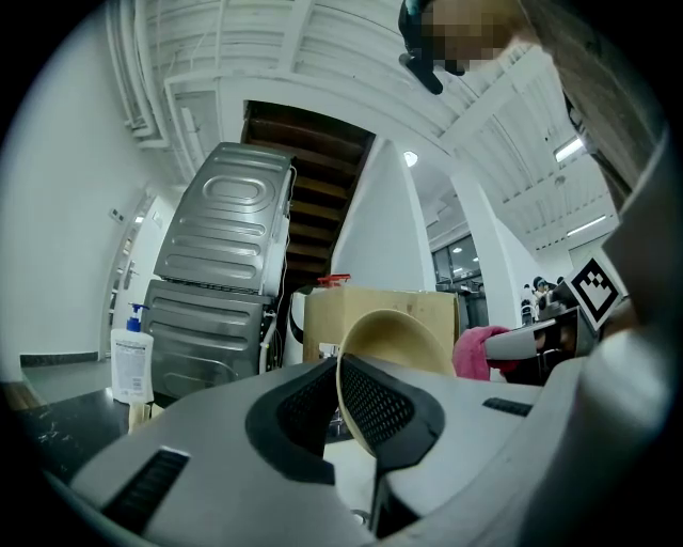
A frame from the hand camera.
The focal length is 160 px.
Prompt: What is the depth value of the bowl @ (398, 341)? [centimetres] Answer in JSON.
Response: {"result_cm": 14.7}

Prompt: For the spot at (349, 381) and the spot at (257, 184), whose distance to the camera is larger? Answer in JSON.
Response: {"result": "spot at (257, 184)"}

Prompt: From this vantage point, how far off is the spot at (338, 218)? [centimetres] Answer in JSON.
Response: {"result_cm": 185.6}

